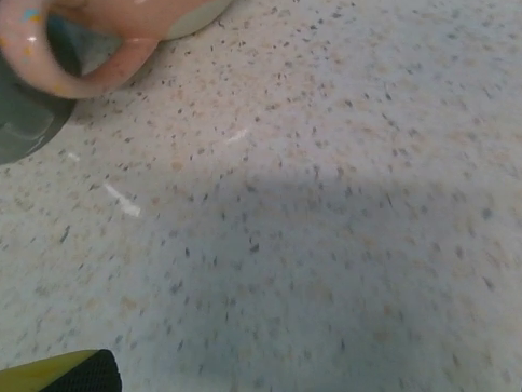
Prompt: Can you tell how far the grey cup near (2, 124) is from the camera?
Response: 17.7 centimeters

Prompt: The grey cup near (2, 124) relative to the end effector axis, up/down, as seen from the wrist camera?
Response: up 2.9 centimeters

Prompt: To get my fingers lined up with the grey cup near (2, 124), which way and how far do I move sideways?
Response: left 13.6 centimeters

Prompt: How much further along its pointing direction must the tool tip go to reach the level of the pink cup near (121, 5)?
Response: 10.7 centimeters

Prompt: how much do we translate the arm in the plane perpendicular to the gripper's axis to target the pink cup near (121, 5)
Response: left 7.6 centimeters and up 7.4 centimeters

